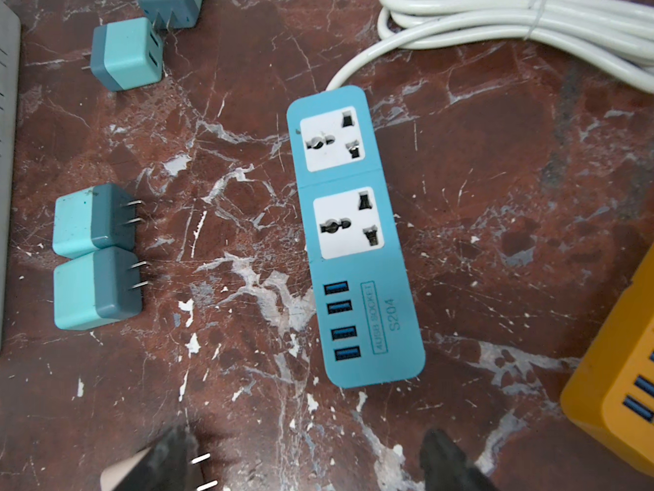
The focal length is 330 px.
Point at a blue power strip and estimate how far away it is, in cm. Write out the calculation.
Pixel: (369, 328)
Opposite edges: (317, 94), (380, 382)
Span in the image = √((380 - 317)² + (382 - 94)²) = 295 px
Physical span ≈ 15.8 cm
Depth = focal length · physical span / span in the image = 330 · 15.8 / 295 = 17.7 cm
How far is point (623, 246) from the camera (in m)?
0.183
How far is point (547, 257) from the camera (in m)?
0.189
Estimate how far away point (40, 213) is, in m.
0.263
